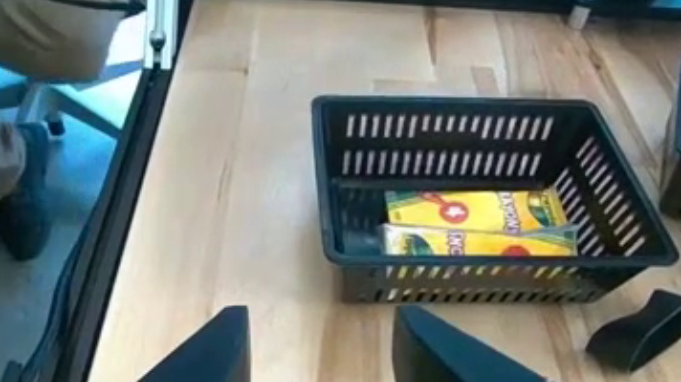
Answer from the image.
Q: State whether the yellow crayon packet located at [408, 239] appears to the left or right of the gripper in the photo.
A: Right
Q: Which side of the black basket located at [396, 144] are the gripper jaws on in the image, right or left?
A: Left
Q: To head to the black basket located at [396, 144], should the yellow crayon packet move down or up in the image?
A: Up
